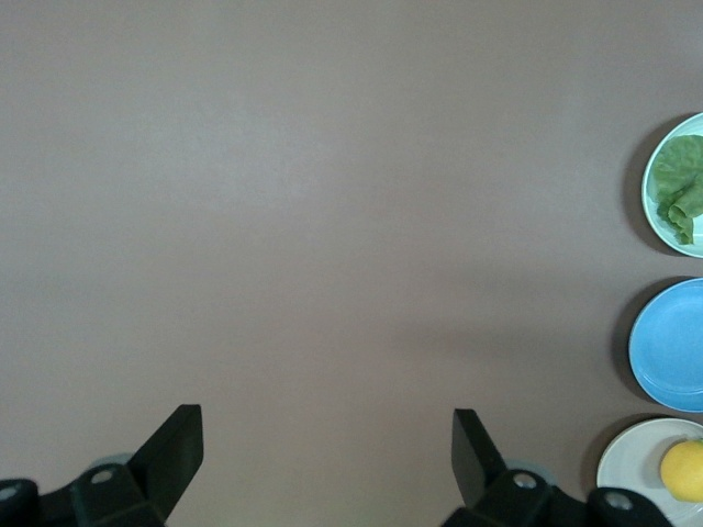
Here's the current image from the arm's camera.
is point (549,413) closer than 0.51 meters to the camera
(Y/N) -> N
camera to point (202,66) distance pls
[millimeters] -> 592 millimeters.
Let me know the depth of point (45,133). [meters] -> Maybe 0.613 meters.
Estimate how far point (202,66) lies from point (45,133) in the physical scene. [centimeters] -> Estimated: 25.3 centimeters.
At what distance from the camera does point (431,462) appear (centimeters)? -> 66.5 centimeters.
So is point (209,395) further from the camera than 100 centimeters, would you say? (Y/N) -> N
